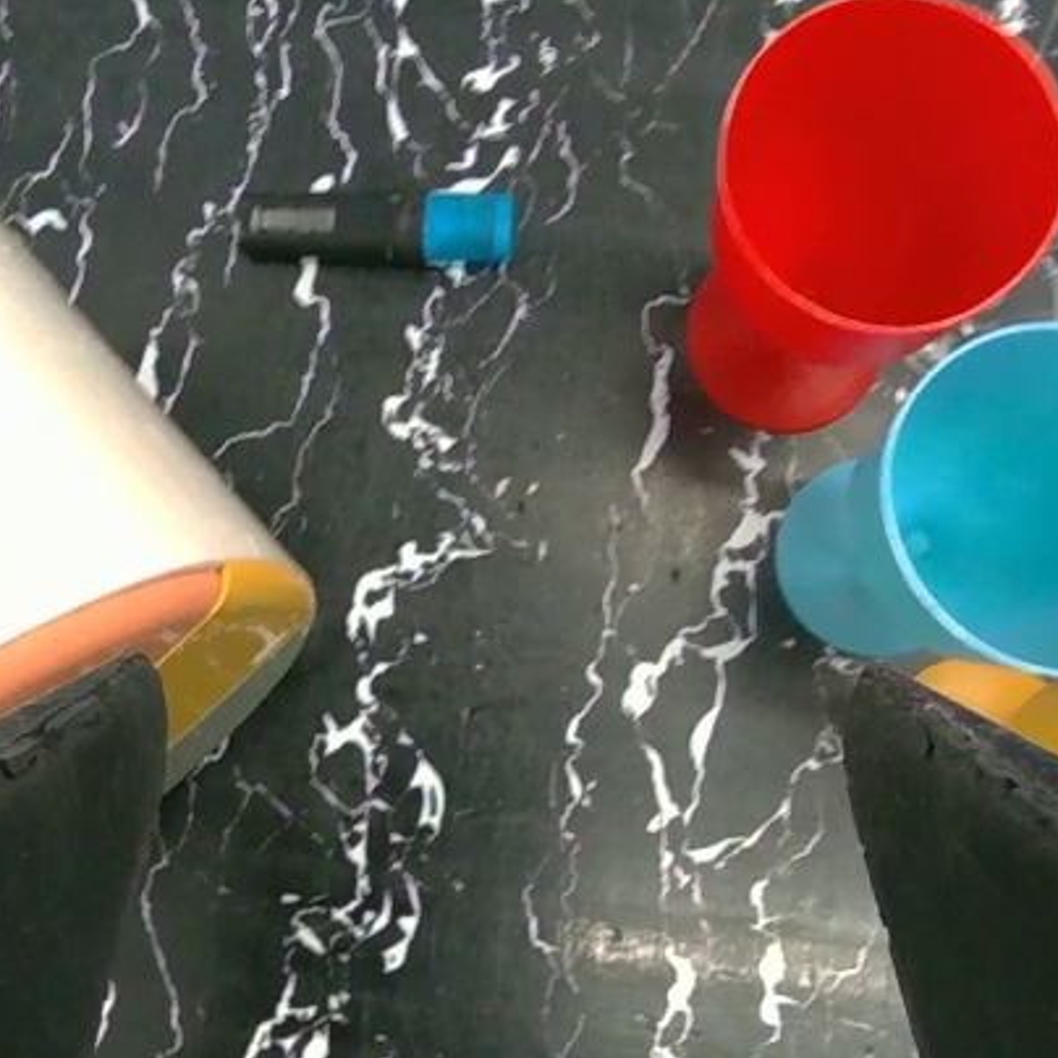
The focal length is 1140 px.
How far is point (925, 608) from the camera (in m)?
0.260
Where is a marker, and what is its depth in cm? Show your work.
Position in the image: (373, 226)
Edge pixels: (239, 229), (511, 229)
Size in pixels = 511 − 239 = 272 px
Physical size ≈ 10.5 cm
Depth = focal length × physical size ÷ size in pixels = 1140 × 10.5 ÷ 272 = 44.0 cm
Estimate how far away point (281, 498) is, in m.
0.437
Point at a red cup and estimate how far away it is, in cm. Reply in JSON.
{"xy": [896, 121], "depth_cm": 30.4}
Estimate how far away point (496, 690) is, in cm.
42.7
